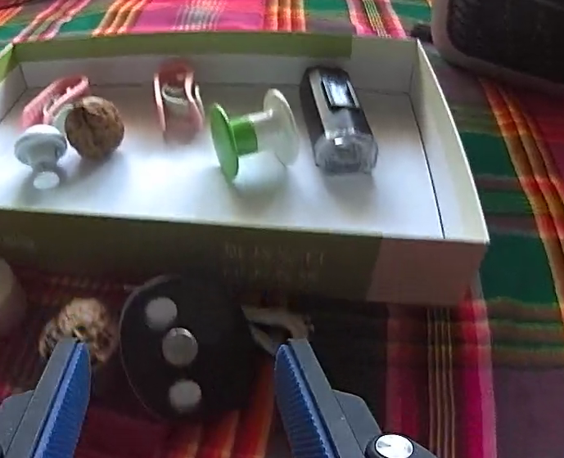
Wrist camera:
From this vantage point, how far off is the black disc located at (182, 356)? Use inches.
5.5 in
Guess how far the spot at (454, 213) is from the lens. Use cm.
19.2 cm
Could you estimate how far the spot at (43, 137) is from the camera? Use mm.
210 mm
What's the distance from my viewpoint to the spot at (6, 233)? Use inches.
6.6 in
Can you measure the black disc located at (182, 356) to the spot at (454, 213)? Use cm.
11.8 cm
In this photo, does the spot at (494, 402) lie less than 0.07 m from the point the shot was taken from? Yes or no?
no
